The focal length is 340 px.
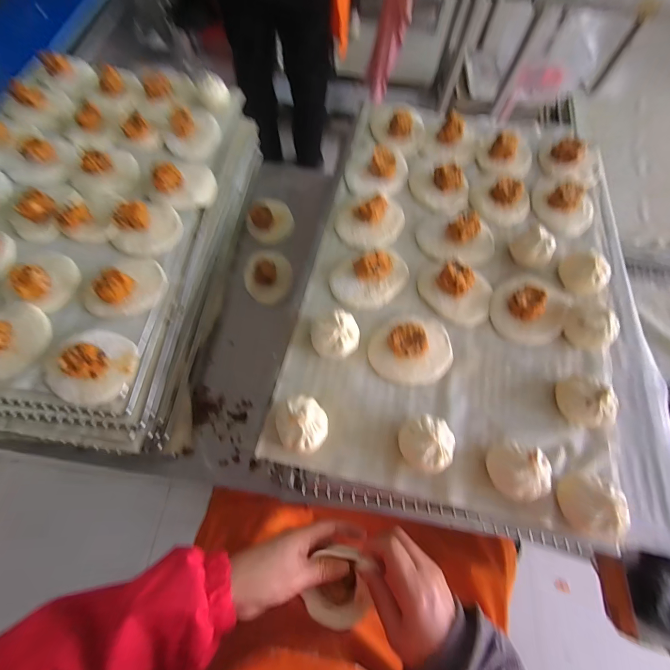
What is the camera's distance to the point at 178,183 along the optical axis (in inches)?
20.14

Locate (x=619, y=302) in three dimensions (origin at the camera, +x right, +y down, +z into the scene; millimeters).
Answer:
(380, -44, 451)

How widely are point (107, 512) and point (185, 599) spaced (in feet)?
5.20

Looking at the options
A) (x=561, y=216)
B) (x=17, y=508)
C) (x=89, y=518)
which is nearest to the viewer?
(x=561, y=216)

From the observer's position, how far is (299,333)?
416 millimetres

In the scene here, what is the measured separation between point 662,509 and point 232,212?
0.70m

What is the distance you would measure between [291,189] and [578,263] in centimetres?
51.1

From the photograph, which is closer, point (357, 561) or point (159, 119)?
point (357, 561)

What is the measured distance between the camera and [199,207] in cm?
52.6

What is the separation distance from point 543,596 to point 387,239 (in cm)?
221.0

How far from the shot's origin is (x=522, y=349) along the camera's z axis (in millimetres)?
418

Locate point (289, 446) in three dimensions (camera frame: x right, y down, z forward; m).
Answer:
(-0.046, 0.112, 0.338)

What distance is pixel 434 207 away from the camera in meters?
0.50

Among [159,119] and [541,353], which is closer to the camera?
[541,353]

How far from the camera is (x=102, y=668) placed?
24.6 centimetres

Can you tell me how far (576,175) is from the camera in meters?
0.53

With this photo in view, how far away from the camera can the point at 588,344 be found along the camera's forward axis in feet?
1.34

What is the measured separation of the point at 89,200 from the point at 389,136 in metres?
0.47

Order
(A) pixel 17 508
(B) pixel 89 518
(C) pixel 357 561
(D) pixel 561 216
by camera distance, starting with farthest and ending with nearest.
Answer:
(B) pixel 89 518 > (A) pixel 17 508 > (D) pixel 561 216 > (C) pixel 357 561

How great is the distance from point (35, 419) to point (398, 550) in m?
0.45

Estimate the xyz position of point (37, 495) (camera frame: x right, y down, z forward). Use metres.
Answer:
(-1.124, 0.606, 1.277)

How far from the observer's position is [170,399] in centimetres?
47.2

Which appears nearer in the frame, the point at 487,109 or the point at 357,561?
the point at 357,561
